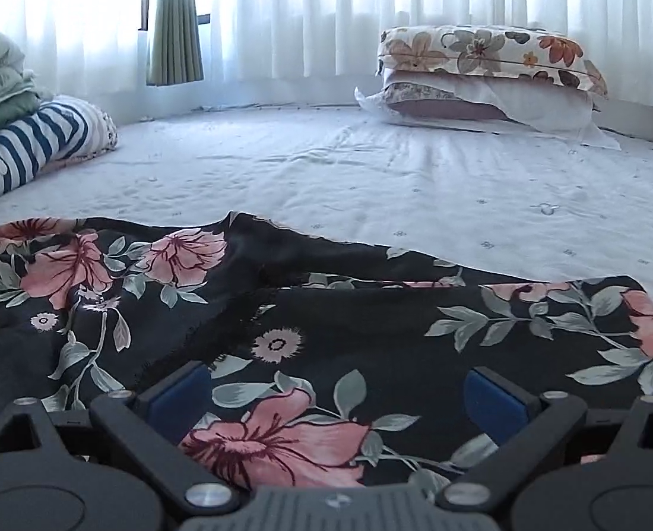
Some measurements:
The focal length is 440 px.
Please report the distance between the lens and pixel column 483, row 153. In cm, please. 86.9
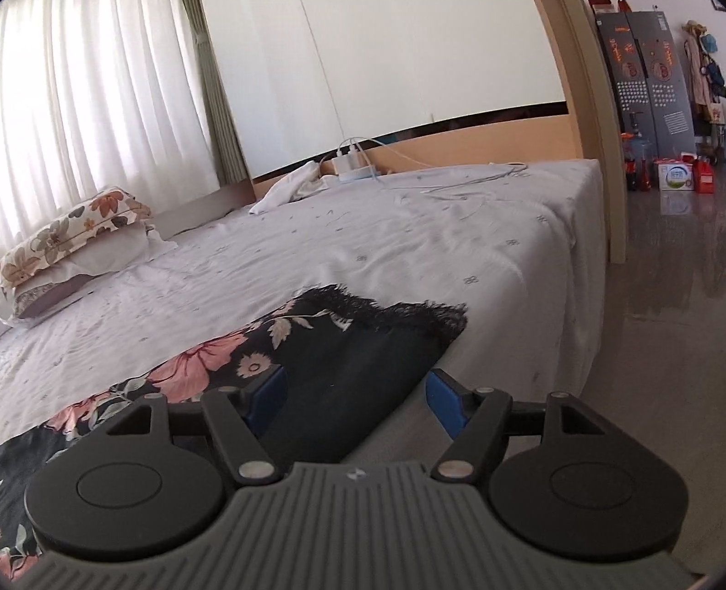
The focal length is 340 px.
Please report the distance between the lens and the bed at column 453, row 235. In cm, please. 35.4
